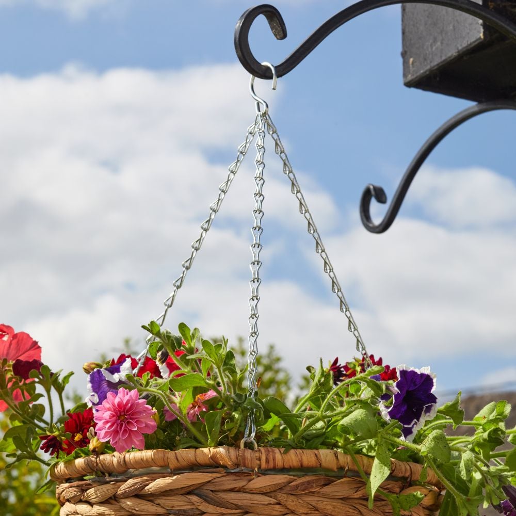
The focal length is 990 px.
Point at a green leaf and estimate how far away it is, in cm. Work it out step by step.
Position in the image: (379, 469)
Opposite edges: (369, 508), (385, 440)
Span in pixels = sqrt((385 - 369)**2 + (508 - 440)**2) = 70 px
Physical span ~ 6.3 cm
Distance = focal length * physical span / span in pixels = 990 * 6.3 / 70 = 89.1 cm
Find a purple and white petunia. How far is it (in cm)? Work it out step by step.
Position in the image: (412, 400)
Opposite edges: (403, 438), (421, 368)
Span in pixels = sqrt((421 - 403)**2 + (438 - 368)**2) = 72 px
Physical span ~ 6.8 cm
Distance = focal length * physical span / span in pixels = 990 * 6.8 / 72 = 93.5 cm
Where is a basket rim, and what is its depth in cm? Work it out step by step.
Position in the image: (232, 462)
Opposite edges: (56, 465), (434, 474)
Span in pixels = sqrt((434 - 56)**2 + (474 - 465)**2) = 378 px
Physical span ~ 34.2 cm
Distance = focal length * physical span / span in pixels = 990 * 34.2 / 378 = 89.6 cm
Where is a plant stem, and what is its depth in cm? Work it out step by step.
Position in the image: (177, 414)
Opposite edges: (139, 387), (207, 443)
Span in pixels = sqrt((207 - 139)**2 + (443 - 387)**2) = 88 px
Physical span ~ 8.3 cm
Distance = focal length * physical span / span in pixels = 990 * 8.3 / 88 = 93.4 cm
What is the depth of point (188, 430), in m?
0.981
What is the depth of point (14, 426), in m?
1.044
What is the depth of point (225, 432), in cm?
93.5
